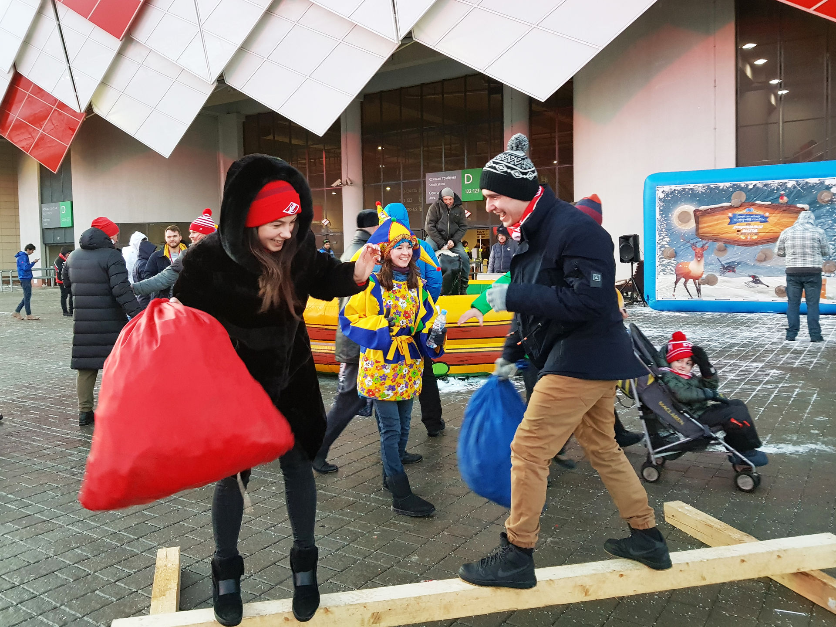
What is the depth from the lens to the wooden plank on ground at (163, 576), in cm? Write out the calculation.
Opposite edges: (169, 547), (164, 613)
Actual size across the view ≈ 29.6 cm
Apparent size = √((169 − 164)² + (613 − 547)²) = 66 px
Focal length ≈ 650 px
Distance from the camera = focal length × actual size ÷ apparent size = 650 × 29.6 ÷ 66 = 291.5 cm
